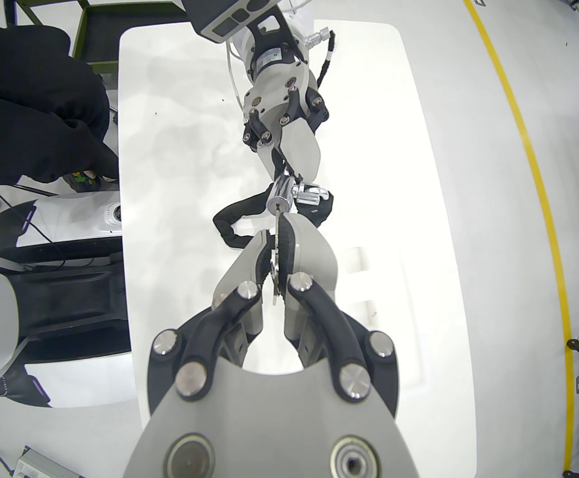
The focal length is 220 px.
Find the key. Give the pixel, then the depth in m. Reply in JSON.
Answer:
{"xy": [276, 250], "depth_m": 0.117}

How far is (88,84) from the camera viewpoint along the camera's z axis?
50.5 centimetres

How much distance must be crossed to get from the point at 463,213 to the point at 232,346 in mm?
1555

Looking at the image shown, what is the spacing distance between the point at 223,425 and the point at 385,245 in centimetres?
36.4

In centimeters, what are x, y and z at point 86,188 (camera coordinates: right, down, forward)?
(-75.0, -16.4, 81.0)

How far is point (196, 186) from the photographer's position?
1.235ft

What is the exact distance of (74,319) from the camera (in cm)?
58.7

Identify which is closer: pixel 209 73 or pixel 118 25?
pixel 209 73

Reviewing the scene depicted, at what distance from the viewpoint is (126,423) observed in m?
0.80

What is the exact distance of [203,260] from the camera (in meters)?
0.36

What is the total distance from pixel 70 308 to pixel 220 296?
78.4cm

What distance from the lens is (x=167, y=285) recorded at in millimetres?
354

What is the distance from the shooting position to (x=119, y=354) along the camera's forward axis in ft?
1.78

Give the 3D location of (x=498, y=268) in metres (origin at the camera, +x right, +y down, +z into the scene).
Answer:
(1.275, 0.220, 1.165)

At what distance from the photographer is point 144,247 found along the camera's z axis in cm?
35.8

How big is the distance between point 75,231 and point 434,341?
34.07 inches

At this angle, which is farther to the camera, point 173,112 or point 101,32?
point 101,32

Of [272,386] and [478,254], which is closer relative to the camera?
[272,386]
